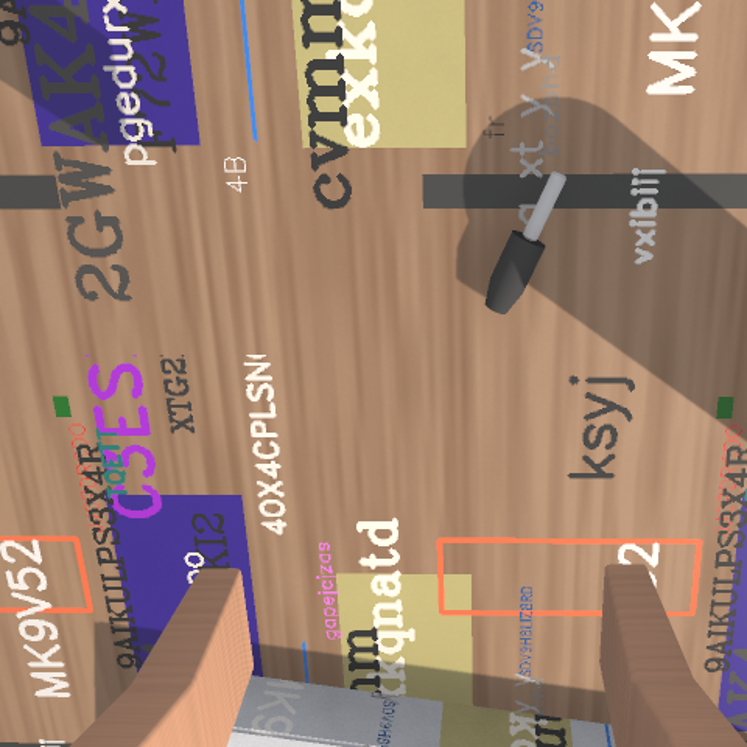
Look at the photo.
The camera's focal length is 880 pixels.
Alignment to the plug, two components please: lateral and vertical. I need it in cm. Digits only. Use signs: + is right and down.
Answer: +2.1, -4.6
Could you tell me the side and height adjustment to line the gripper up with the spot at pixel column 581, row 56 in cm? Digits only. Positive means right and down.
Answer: +3.5, -9.1
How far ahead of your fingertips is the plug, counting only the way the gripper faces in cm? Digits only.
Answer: 8.4
